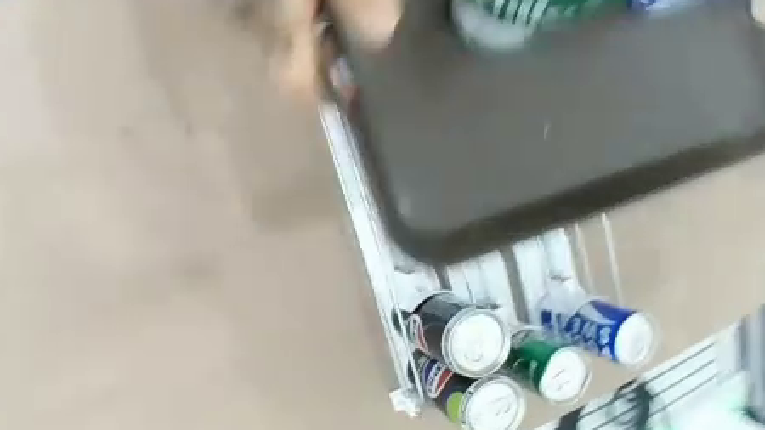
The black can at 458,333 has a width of 4.8 cm.
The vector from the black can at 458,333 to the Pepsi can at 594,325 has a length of 16.3 cm.
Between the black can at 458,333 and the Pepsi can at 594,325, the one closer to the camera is the black can.
